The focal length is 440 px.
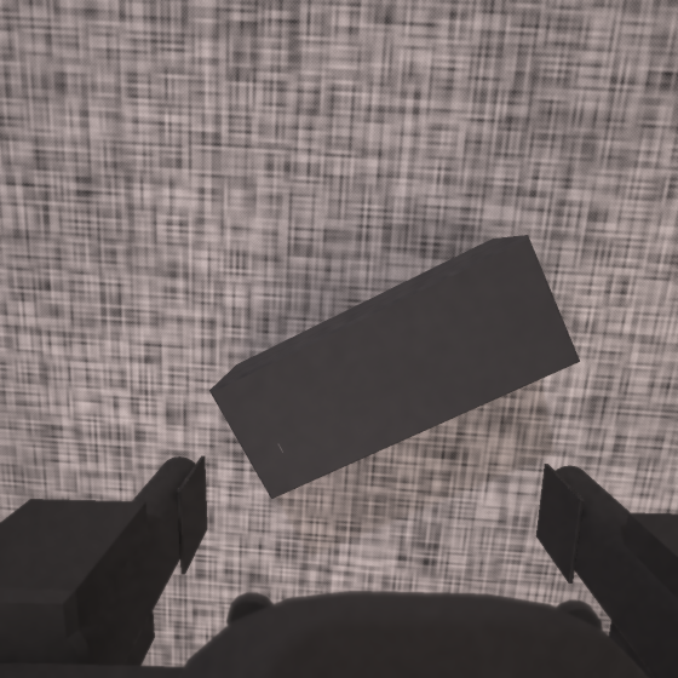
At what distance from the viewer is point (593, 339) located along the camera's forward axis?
0.559ft

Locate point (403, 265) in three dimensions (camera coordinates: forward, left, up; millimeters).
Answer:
(167, -25, 28)

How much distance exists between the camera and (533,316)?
13.4 cm

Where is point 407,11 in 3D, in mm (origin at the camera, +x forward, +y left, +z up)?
(151, -24, 113)

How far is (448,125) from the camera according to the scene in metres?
0.16

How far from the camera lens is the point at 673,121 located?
0.507ft

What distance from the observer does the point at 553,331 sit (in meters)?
0.13

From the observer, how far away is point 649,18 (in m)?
0.15

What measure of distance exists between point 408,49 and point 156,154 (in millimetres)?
98

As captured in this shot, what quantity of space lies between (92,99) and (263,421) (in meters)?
0.13

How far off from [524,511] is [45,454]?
20.5 cm

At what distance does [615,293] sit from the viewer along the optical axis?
16.7 centimetres

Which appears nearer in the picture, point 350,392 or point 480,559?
point 350,392

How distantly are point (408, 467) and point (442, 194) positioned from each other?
11.0 centimetres

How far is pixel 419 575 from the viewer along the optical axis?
0.633ft

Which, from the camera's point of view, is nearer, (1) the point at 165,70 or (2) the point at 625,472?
(1) the point at 165,70
